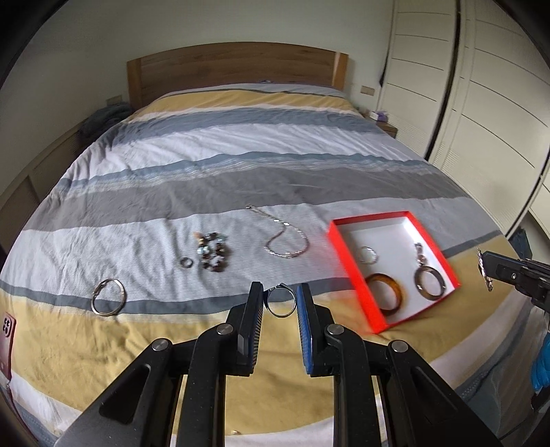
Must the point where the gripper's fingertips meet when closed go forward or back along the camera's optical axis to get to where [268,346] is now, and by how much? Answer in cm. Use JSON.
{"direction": "forward", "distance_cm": 10.9}

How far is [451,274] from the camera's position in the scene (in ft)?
0.989

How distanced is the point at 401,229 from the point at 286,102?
1.161m

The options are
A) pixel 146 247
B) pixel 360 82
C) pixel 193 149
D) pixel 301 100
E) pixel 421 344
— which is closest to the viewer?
pixel 421 344

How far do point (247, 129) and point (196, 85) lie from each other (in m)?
1.048

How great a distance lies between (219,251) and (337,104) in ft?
4.640

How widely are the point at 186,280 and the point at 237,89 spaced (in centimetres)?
134.5

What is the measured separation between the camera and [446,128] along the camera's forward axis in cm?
108.2

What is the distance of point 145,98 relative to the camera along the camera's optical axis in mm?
1210

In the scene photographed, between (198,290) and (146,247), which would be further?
(146,247)

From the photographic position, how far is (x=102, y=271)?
0.906 feet

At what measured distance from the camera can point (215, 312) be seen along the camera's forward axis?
0.879 ft

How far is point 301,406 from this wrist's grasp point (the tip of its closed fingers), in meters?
0.174

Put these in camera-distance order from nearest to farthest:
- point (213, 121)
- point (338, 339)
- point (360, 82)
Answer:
point (338, 339), point (213, 121), point (360, 82)

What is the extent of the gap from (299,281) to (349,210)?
217 millimetres

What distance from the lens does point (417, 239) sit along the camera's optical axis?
390mm

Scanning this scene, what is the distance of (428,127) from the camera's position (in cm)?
125.9

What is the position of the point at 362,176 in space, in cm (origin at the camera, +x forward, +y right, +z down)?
(56.4, 23.9, -16.6)

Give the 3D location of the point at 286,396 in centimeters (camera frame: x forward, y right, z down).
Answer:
(19.0, 0.9, 18.7)

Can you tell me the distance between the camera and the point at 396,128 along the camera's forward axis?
63.61 inches

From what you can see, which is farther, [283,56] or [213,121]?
[283,56]

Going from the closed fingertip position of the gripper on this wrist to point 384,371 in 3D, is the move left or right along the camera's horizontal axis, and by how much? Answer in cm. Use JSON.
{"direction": "right", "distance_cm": 4.0}

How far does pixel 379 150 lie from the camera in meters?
0.777

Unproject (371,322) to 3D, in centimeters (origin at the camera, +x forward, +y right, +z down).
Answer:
(26.2, 13.1, 12.6)

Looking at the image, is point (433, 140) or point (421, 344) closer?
point (421, 344)

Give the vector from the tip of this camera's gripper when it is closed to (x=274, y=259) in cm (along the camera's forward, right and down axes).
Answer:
(20.5, -0.8, 0.6)

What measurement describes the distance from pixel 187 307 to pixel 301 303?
0.747 feet
